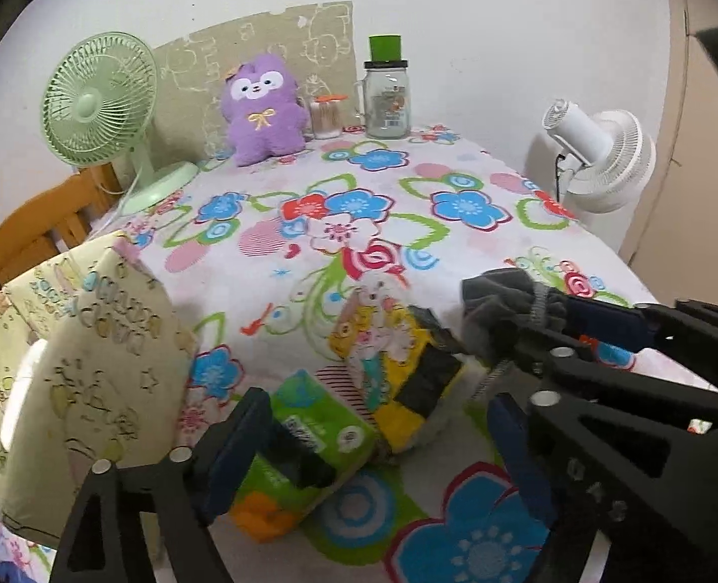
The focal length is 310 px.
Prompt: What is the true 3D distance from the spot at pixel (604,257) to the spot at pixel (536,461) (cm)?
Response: Approximately 25.7 centimetres.

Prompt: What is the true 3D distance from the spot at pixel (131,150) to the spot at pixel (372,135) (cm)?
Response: Approximately 42.7 centimetres.

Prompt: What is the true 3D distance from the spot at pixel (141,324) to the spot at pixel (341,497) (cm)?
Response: Approximately 12.7 centimetres.

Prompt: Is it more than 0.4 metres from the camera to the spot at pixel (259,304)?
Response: Nope.

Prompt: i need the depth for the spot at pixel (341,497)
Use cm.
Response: Looks like 11.8 centimetres.

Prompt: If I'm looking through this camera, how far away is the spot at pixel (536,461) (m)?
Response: Somewhere near 0.057 metres.

